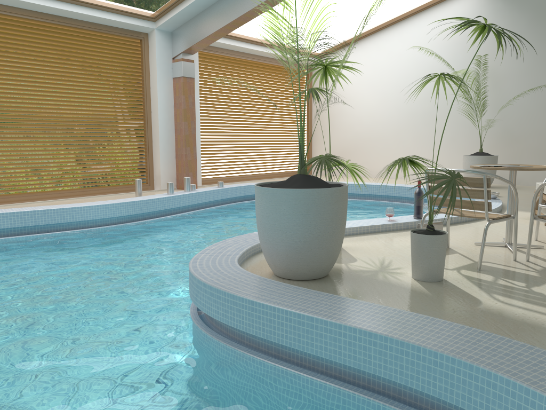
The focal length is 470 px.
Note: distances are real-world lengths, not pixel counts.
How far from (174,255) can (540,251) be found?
11.5ft

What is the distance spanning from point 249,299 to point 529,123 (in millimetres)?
9213

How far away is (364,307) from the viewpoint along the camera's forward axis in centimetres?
248

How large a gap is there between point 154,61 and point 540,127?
7.83 metres

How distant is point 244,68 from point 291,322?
9.83m

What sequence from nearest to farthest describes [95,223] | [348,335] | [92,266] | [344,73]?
[348,335] < [92,266] < [95,223] < [344,73]

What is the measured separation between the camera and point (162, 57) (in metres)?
9.07

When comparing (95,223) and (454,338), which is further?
(95,223)

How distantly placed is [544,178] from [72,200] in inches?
357

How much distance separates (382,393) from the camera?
7.48ft

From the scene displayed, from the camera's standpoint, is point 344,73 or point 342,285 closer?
point 342,285

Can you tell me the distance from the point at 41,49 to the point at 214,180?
4275 millimetres

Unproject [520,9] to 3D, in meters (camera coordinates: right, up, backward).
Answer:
(5.04, 3.98, -9.64)

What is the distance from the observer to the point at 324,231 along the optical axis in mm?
3098

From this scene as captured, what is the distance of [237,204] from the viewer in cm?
913

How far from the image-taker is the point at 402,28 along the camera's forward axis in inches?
445

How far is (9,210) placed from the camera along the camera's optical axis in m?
6.17

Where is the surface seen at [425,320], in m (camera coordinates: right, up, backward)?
(0.74, -0.56, -2.30)

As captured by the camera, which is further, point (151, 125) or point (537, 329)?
point (151, 125)

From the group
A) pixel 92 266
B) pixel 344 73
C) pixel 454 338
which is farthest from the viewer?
pixel 344 73

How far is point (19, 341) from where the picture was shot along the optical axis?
2889 mm

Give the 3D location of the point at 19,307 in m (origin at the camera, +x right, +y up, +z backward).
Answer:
(-1.87, -0.76, -3.49)

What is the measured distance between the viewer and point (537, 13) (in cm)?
945
